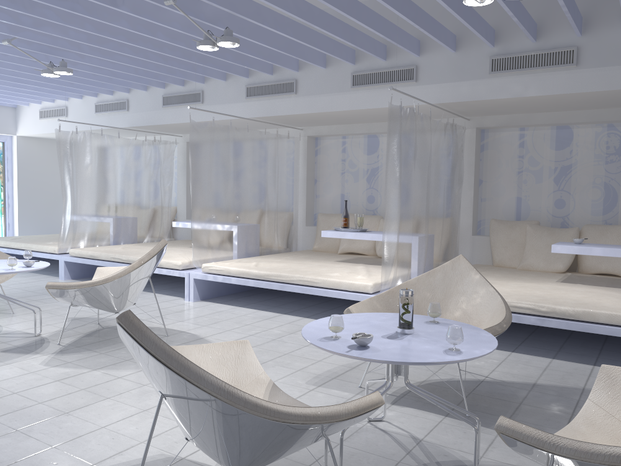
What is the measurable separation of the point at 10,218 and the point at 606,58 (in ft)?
29.2

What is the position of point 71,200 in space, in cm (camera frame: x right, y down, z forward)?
(-299, -41, 688)

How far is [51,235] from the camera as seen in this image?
8609mm

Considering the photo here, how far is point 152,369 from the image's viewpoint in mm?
1686

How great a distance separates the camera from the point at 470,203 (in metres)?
6.06

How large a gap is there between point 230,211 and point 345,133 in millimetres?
1814

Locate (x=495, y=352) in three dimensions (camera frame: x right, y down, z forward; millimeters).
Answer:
(1345, 871, 4000)

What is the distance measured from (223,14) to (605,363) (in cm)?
389

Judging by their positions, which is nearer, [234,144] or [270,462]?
[270,462]

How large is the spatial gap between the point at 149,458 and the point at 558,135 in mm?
5104

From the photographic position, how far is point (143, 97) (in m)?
7.38

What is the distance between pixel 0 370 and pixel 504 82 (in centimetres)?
447

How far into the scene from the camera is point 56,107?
8425 millimetres

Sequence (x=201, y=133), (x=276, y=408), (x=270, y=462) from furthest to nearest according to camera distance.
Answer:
1. (x=201, y=133)
2. (x=270, y=462)
3. (x=276, y=408)

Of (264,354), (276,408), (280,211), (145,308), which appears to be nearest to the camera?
(276,408)

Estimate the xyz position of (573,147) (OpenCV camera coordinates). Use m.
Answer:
(2.71, -0.88, 5.65)

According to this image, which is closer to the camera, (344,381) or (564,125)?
(344,381)

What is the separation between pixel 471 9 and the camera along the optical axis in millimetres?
4275

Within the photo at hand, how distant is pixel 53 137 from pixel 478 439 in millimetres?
9027

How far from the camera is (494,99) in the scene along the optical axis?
16.1 ft

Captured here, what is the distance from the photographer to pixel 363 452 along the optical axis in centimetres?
241

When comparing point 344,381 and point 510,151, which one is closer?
point 344,381

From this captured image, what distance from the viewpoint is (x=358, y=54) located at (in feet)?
18.4
